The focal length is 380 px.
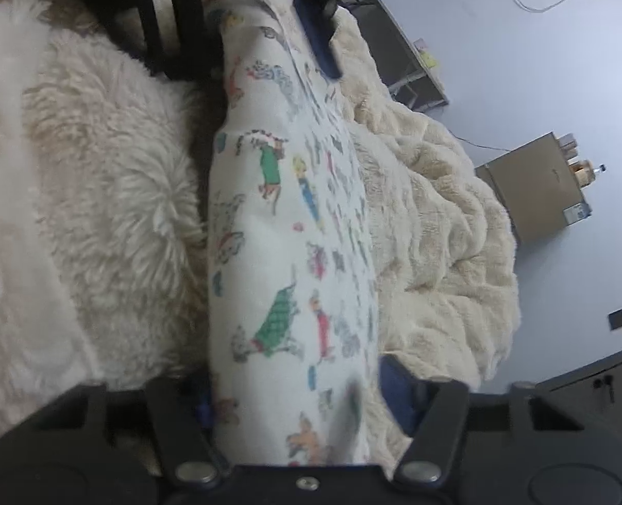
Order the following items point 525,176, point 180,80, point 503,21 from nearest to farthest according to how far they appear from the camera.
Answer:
point 180,80, point 525,176, point 503,21

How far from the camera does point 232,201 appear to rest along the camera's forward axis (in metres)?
0.123

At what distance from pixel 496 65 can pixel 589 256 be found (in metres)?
1.108

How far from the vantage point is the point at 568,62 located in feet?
4.957

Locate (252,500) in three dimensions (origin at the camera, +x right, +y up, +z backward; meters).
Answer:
(-0.009, -0.039, -0.051)

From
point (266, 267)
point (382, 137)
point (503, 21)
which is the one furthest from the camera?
point (503, 21)

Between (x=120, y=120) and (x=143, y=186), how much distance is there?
2.9 centimetres

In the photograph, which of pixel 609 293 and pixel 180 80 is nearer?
pixel 180 80

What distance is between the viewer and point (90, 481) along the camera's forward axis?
48 mm

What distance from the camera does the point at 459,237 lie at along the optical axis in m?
0.533

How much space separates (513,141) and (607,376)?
1.264m

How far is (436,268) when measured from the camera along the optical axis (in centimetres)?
49.1

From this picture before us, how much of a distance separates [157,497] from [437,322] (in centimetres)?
45.3

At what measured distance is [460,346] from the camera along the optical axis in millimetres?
455

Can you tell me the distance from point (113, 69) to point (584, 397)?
205.7 cm

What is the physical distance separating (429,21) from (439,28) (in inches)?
3.40

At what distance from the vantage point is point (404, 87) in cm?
167.7

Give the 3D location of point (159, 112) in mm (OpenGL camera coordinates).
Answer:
(-61, 57, -140)

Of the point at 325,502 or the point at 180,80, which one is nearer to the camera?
the point at 325,502

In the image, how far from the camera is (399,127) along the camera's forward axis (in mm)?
854

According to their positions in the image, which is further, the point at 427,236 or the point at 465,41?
the point at 465,41

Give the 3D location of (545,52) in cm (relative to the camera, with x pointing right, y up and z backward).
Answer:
(125.8, 110.4, -157.4)

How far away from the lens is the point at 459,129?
6.027 ft
